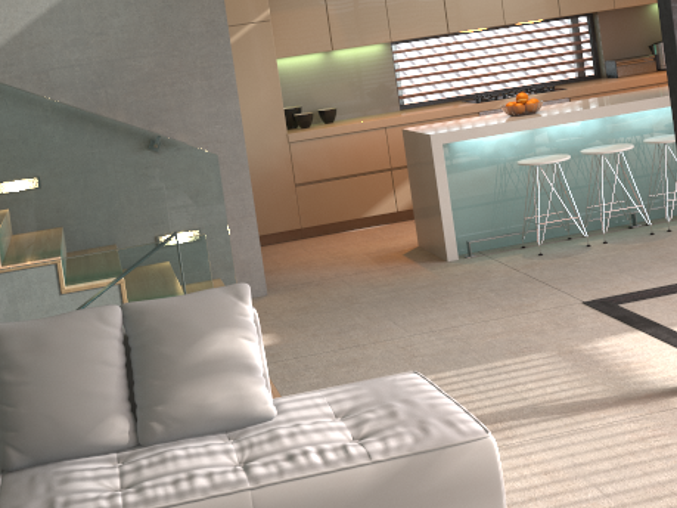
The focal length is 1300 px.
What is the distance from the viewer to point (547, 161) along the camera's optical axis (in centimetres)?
884

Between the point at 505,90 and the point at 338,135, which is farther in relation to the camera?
the point at 505,90

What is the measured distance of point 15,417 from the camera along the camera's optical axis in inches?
179

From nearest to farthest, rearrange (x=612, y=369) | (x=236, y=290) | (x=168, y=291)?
1. (x=236, y=290)
2. (x=168, y=291)
3. (x=612, y=369)

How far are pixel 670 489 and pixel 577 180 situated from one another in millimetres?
5062

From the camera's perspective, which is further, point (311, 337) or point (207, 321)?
point (311, 337)

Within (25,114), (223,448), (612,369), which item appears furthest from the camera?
(25,114)

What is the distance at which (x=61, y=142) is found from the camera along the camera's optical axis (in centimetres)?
725

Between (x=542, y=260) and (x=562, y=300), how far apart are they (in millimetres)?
1218

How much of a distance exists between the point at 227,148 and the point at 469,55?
3.86 m

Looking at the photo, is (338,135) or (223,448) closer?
(223,448)

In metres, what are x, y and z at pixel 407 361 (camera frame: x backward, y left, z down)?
(-6.77, -0.35, 0.54)

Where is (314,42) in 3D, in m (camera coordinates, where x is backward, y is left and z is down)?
(-11.05, 0.20, -1.81)

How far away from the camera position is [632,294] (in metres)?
7.44

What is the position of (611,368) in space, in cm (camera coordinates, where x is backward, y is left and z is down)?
(-612, -126, 52)

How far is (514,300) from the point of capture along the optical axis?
7.74 meters

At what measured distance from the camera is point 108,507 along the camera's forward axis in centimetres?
407

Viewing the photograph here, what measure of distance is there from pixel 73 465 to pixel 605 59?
8561 mm

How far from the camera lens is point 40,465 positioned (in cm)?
460

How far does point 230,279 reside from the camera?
7.54 m

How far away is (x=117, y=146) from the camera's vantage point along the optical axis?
7.31m

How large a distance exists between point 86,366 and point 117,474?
16.5 inches

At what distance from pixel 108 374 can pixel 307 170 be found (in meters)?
6.45
